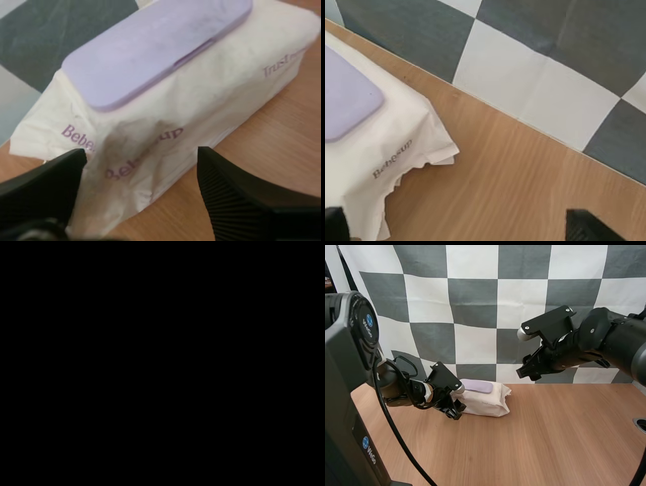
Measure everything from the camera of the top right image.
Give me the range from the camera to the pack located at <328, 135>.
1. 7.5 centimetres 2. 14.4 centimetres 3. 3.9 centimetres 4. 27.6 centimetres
4. 27.6 centimetres

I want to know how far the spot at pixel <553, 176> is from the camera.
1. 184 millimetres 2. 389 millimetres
2. 389 millimetres

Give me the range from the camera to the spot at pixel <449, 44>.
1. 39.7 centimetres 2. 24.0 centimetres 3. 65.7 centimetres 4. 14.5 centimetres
1. 39.7 centimetres

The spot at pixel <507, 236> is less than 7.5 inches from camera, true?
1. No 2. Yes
1. No

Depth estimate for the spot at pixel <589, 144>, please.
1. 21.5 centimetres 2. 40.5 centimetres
2. 40.5 centimetres

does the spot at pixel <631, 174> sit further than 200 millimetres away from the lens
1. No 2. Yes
2. Yes

